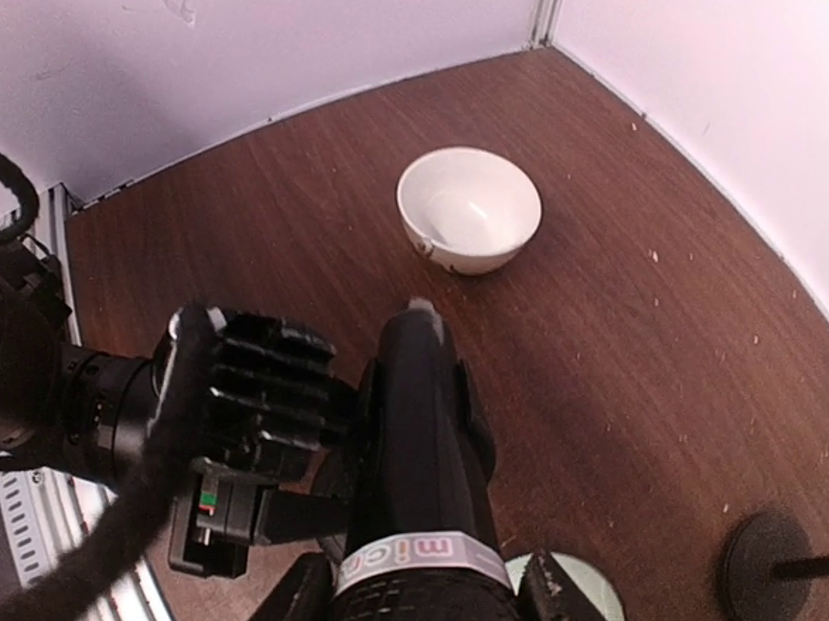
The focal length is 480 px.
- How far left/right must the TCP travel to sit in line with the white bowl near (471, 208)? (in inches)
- From here, 1.8 inches to the right.
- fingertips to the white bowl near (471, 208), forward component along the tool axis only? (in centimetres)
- Around 36.2 centimetres to go.
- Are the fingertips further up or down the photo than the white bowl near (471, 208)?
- The fingertips are further down in the photo.
